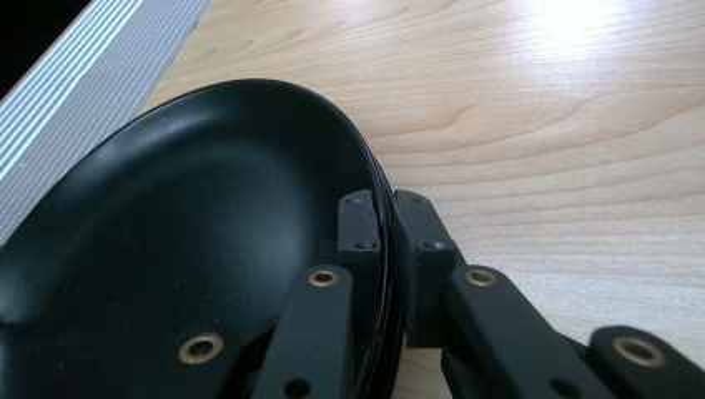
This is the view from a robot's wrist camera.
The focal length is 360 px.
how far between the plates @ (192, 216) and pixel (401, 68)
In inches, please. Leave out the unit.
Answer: 5.8
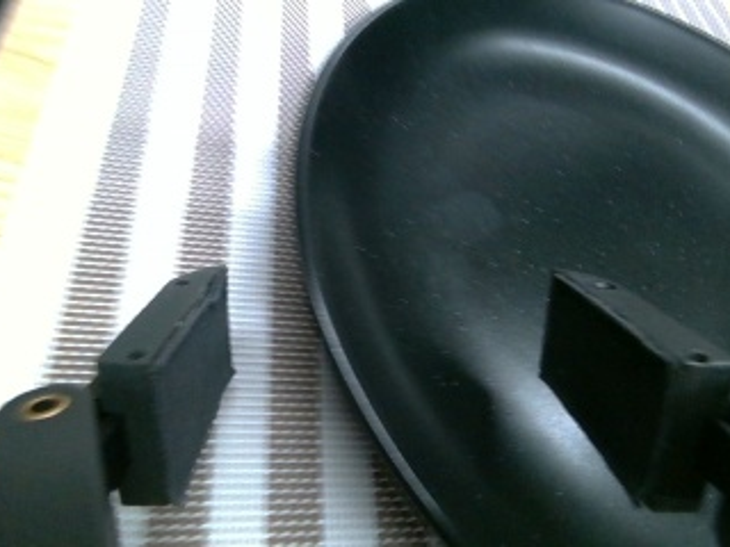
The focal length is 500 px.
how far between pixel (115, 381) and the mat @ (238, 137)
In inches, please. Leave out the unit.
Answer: 3.8
